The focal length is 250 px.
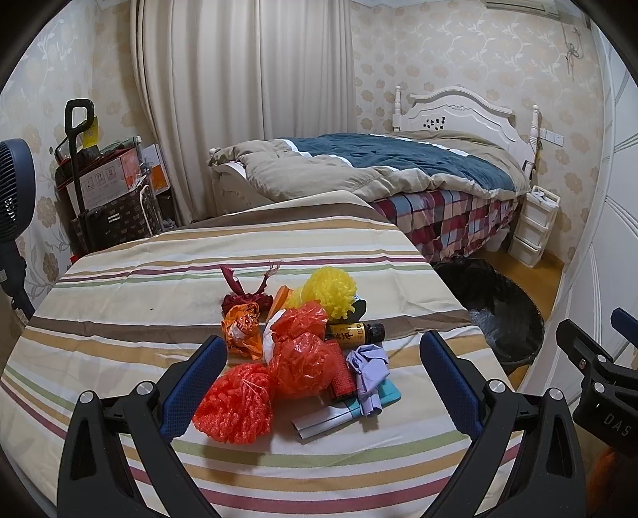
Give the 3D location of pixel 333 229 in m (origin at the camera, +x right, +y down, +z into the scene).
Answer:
(0.023, -0.069, 0.435)

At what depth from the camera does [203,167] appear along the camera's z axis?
171.5 centimetres

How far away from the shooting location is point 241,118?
5.482 ft

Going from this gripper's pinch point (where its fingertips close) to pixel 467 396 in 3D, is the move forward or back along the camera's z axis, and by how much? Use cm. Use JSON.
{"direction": "back", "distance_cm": 6.7}

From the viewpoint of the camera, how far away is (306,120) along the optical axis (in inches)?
79.90

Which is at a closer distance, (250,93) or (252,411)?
(252,411)

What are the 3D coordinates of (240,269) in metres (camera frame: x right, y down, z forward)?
(-0.119, 0.002, 0.347)

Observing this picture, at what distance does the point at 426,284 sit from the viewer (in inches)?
12.16

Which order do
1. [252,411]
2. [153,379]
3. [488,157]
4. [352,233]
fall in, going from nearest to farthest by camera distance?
[252,411] < [153,379] < [352,233] < [488,157]

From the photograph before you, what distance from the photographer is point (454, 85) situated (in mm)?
1573

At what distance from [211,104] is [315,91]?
3.268 ft

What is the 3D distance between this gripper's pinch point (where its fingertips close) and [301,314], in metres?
0.055

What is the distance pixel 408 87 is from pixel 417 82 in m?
0.141

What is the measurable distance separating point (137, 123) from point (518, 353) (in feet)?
7.819

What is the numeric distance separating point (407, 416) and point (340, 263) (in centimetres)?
23.2

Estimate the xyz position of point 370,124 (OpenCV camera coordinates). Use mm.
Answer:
(575, -1670, 2457)

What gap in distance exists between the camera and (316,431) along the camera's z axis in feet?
0.516

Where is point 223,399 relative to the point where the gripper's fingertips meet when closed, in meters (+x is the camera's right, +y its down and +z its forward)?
(-0.066, 0.055, 0.010)

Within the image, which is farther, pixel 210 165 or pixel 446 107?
pixel 446 107

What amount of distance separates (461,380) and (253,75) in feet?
7.356

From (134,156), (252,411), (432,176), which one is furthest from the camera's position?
(134,156)

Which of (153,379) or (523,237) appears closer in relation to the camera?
(153,379)

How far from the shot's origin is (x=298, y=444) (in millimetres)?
155

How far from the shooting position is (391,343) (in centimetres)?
23.7

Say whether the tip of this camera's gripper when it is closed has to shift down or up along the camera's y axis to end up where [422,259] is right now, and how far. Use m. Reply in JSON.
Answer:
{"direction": "up", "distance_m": 0.047}

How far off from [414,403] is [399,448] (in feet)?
0.147

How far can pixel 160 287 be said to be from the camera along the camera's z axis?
31.4cm
